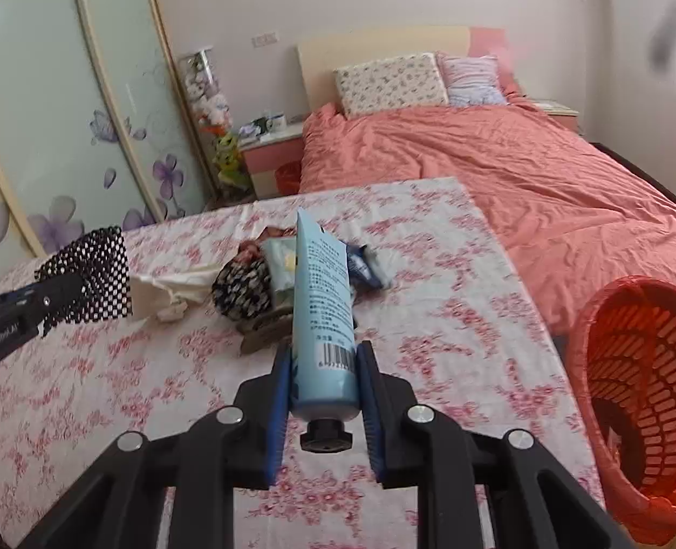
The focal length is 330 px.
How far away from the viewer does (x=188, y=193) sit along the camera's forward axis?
6.607 ft

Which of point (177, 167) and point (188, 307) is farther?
point (177, 167)

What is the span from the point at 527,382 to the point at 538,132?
1.63 m

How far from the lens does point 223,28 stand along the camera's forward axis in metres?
1.69

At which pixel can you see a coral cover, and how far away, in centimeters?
[517,180], 100.3 centimeters

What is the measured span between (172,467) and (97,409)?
29.5cm

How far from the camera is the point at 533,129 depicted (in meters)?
1.38

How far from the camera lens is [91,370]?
0.29 meters

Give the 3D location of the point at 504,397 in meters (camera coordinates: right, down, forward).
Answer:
(0.124, 0.091, 0.211)

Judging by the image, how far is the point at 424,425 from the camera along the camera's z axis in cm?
6.9

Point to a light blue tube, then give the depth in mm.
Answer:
[323,299], 118 mm

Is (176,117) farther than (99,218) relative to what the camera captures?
Yes

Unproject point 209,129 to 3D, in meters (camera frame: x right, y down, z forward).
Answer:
(-0.861, -0.982, 1.973)

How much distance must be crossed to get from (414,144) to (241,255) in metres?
1.26

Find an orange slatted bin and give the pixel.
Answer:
(663, 396)

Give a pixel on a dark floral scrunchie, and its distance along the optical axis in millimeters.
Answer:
(242, 288), 289 millimeters

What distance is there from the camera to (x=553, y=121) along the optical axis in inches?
58.57

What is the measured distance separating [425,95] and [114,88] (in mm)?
1780

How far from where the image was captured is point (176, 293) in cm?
32.0

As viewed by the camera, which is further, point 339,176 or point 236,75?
point 236,75

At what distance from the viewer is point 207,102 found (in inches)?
72.76
